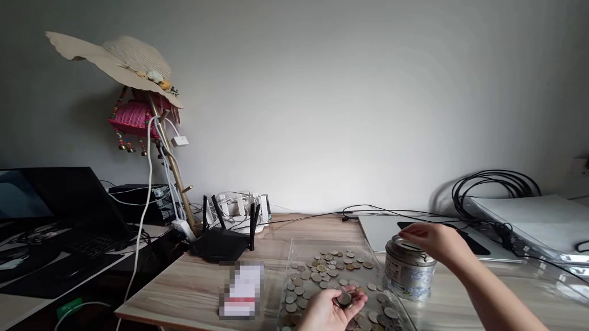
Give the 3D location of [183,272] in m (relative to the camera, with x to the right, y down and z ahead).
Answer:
(-0.327, 0.422, 0.478)

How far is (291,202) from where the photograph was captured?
39.65 inches

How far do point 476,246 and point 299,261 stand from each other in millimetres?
580

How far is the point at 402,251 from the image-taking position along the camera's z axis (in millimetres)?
377

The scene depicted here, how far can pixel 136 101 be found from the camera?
719 mm

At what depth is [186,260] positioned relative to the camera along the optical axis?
539 millimetres

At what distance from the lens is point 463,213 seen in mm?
767

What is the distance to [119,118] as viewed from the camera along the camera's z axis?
65.6 centimetres

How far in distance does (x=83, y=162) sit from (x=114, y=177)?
254 mm

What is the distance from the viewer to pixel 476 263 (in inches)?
10.96

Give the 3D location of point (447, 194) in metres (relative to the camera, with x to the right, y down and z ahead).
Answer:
(0.680, 0.176, 0.826)

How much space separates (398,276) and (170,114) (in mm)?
1148

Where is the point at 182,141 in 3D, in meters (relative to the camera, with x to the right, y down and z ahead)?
(-0.476, -0.133, 0.737)

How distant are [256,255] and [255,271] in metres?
0.070

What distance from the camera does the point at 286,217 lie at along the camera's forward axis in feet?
2.822

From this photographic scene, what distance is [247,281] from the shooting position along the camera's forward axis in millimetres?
425

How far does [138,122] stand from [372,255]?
3.424 ft

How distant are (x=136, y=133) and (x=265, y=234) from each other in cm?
79.6
